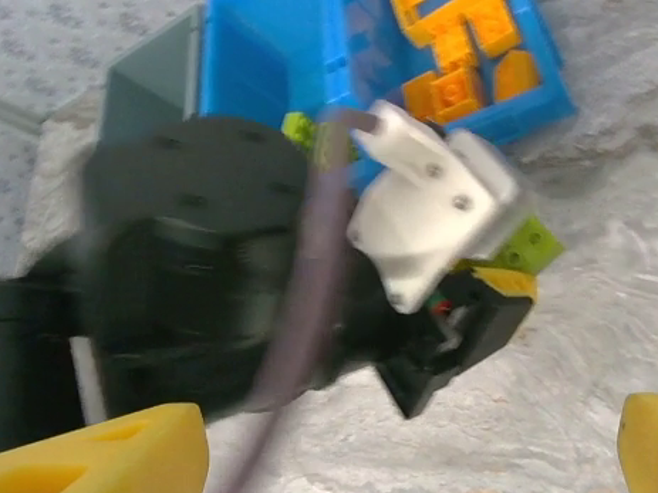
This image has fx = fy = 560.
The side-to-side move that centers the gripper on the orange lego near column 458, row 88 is 4.3 cm to the right.
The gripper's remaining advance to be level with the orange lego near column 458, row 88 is 37.9 cm.
